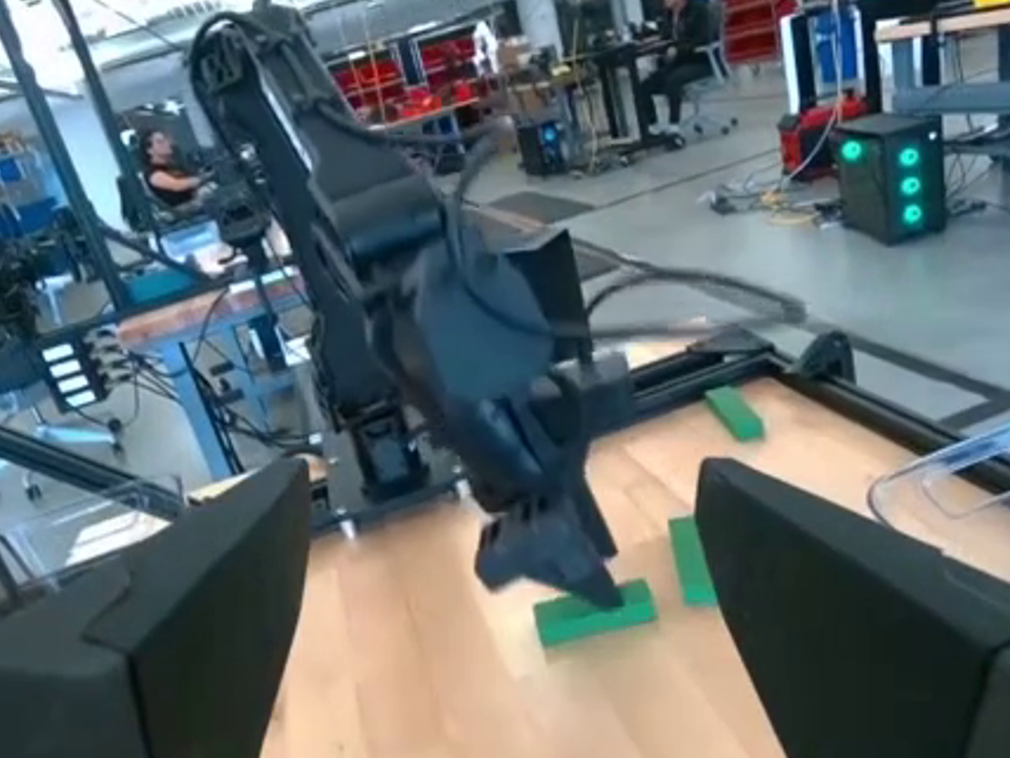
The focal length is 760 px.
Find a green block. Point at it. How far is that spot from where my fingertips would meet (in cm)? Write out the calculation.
Where the fingertips would meet: pixel (511, 493), depth ≈ 10.9 cm
Green block: pixel (569, 619), depth ≈ 47.6 cm
Forward = object depth − fingertip depth = 47.6 − 10.9 = 36.7 cm
Right of the fingertips ≈ 7.2 cm
Down from the fingertips ≈ 14.2 cm
Straight-line distance = √(forward² + right² + down²) = √(36.7² + 7.2² + 14.2²) = 40.0 cm
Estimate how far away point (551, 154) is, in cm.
577.0
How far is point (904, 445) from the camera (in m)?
0.555
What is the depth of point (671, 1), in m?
5.375
